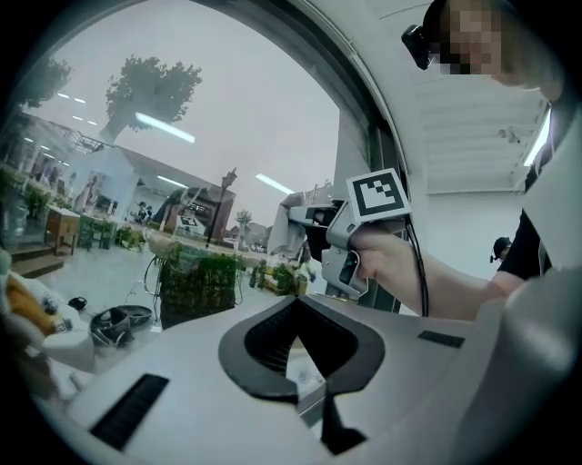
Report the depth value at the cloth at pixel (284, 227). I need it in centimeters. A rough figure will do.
24
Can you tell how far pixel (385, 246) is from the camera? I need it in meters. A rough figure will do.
0.15
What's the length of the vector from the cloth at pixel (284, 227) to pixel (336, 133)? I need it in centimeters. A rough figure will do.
91
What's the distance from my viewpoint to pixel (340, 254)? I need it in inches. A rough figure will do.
7
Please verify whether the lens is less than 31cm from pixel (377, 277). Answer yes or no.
yes
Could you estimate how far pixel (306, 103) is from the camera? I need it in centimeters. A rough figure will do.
62
